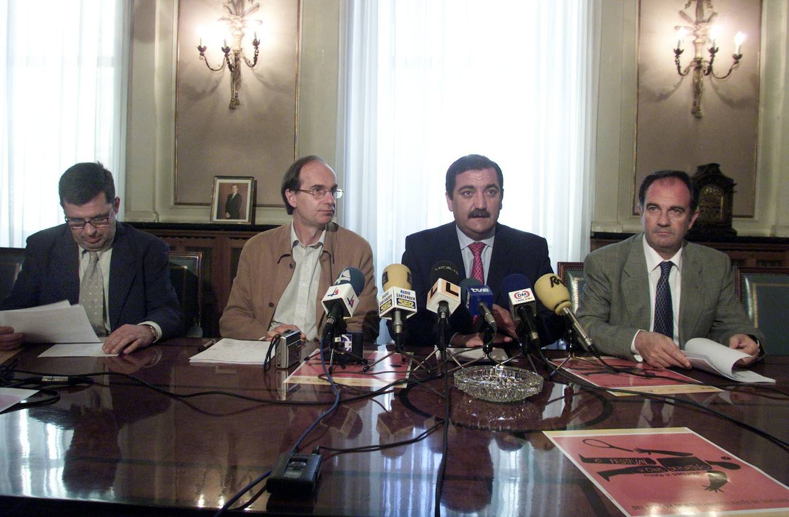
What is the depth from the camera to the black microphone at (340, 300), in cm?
128.8
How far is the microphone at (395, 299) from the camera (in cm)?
124.4
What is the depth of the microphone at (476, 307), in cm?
131.1
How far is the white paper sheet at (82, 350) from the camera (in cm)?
153.8
